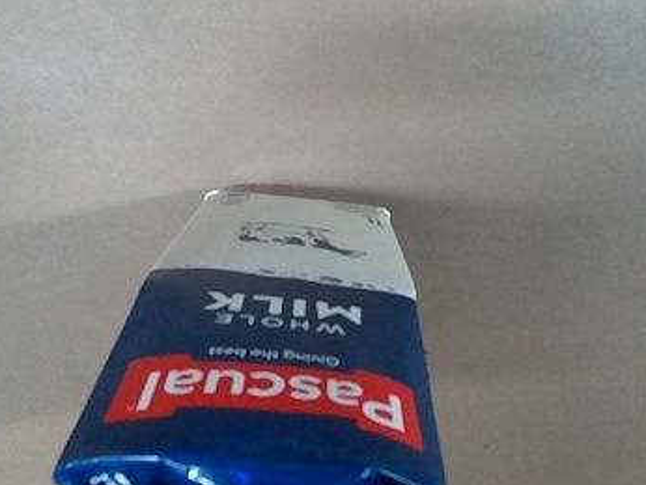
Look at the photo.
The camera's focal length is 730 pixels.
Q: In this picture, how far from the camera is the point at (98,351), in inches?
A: 12.9 in from the camera.
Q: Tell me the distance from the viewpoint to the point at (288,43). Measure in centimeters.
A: Somewhere near 29.9 cm.
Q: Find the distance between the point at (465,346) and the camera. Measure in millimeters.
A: Depth: 335 mm.
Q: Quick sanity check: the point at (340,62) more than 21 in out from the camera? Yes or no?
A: No.
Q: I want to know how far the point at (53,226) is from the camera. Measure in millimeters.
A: Somewhere near 313 mm.
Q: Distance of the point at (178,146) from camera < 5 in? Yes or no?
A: No.
